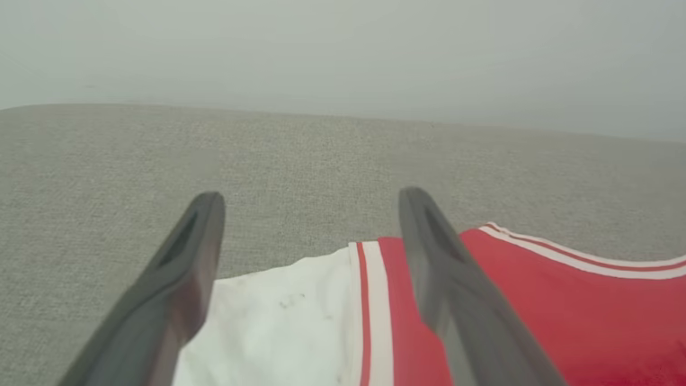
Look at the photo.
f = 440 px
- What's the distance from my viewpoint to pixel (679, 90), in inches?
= 23
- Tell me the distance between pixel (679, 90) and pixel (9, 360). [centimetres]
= 75
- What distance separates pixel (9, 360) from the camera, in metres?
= 0.20
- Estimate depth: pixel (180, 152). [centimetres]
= 35
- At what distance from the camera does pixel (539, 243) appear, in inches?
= 11
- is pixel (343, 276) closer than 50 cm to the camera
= Yes
